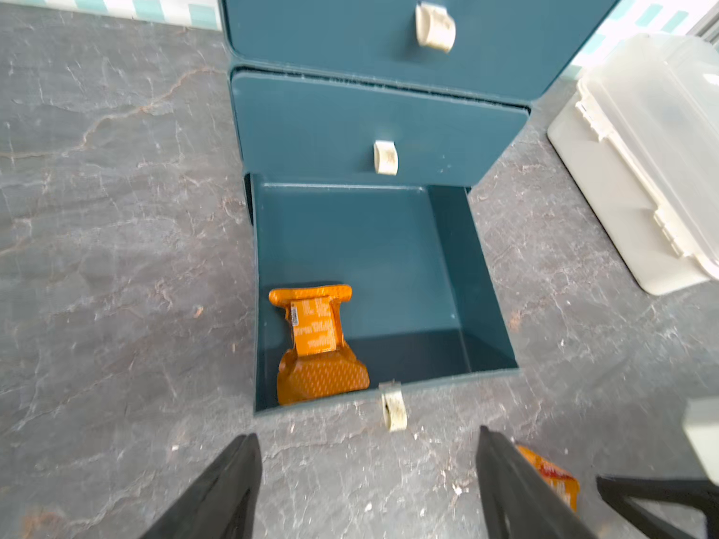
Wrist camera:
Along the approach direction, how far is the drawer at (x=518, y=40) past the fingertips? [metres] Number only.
0.142
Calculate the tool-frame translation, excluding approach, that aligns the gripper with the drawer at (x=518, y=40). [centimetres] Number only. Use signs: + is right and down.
[8.3, -11.7]
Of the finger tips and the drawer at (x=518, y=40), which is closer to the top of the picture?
the drawer at (x=518, y=40)
